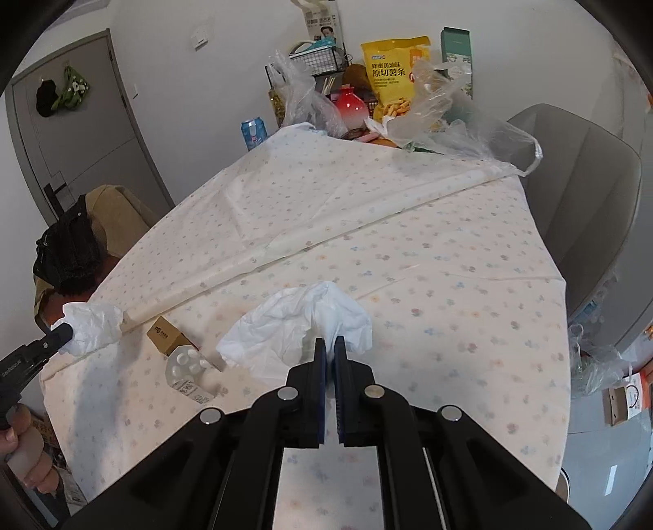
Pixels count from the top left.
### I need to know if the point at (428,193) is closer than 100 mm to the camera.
no

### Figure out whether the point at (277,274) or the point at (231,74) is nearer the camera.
the point at (277,274)

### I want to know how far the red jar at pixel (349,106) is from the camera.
approx. 560 mm

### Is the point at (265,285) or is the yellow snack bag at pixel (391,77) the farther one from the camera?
the yellow snack bag at pixel (391,77)

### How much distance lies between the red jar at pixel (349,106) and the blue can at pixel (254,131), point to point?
approx. 266 mm

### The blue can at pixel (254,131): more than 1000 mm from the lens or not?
no

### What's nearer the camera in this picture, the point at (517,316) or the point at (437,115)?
the point at (517,316)

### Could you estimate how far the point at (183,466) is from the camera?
approx. 46 mm

